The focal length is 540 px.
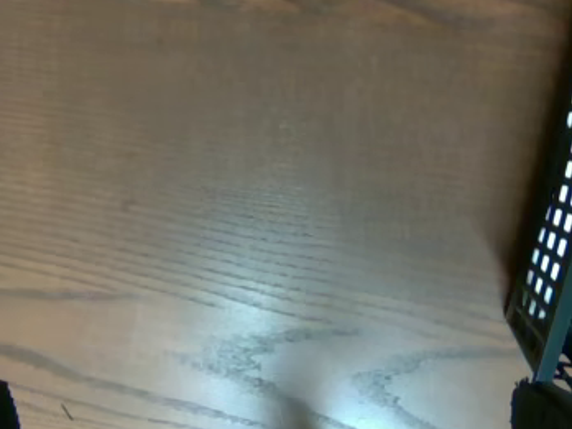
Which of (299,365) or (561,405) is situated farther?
(299,365)

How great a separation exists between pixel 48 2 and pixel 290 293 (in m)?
0.23

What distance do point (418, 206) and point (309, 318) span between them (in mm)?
95

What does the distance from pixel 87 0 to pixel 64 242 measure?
0.15 meters

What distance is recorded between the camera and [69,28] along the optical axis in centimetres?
31.0

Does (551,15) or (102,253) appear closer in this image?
(551,15)

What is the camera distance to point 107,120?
0.32 metres

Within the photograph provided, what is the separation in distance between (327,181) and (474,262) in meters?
0.10

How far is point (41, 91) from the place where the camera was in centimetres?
31.7

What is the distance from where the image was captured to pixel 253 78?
1.015ft

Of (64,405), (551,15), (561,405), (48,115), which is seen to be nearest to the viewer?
(561,405)

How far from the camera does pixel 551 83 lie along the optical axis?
0.989 ft

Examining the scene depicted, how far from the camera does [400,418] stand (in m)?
0.34

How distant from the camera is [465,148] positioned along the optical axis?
0.31 m

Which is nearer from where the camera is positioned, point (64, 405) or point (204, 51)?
point (204, 51)

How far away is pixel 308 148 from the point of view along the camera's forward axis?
0.32m

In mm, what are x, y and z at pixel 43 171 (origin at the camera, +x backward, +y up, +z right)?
(-327, 27, -153)

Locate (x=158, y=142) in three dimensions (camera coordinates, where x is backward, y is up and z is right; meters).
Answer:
(-0.319, 0.044, -0.077)

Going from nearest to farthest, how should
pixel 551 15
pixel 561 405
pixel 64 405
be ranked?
pixel 561 405 < pixel 551 15 < pixel 64 405

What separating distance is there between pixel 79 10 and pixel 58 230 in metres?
0.14

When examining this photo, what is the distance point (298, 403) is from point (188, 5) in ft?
0.83

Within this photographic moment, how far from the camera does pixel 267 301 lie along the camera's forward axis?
0.33m

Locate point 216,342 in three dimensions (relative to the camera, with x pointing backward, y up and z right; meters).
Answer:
(-0.341, -0.083, -0.046)
